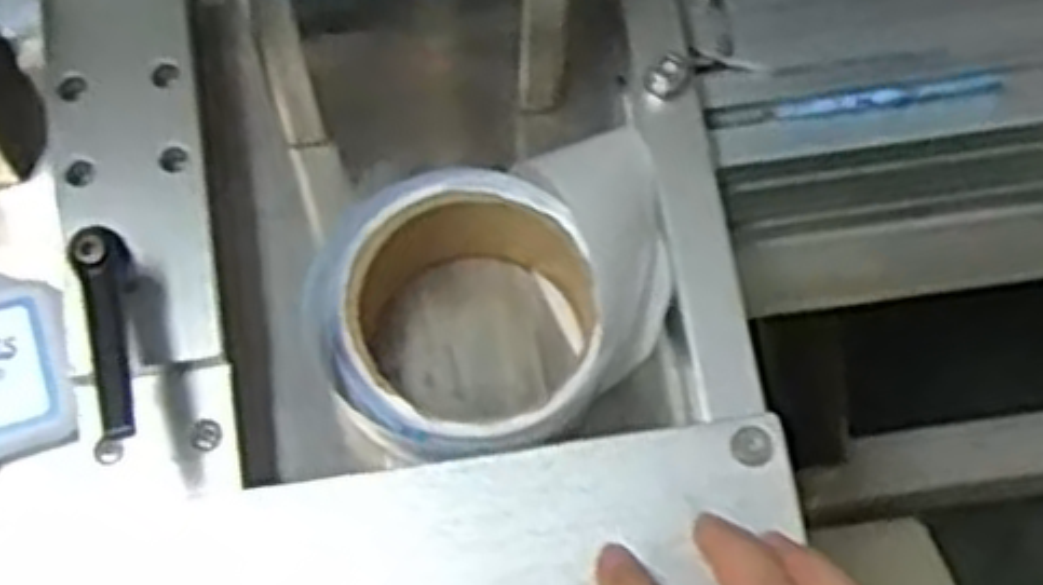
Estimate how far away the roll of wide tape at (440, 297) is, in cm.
49.7
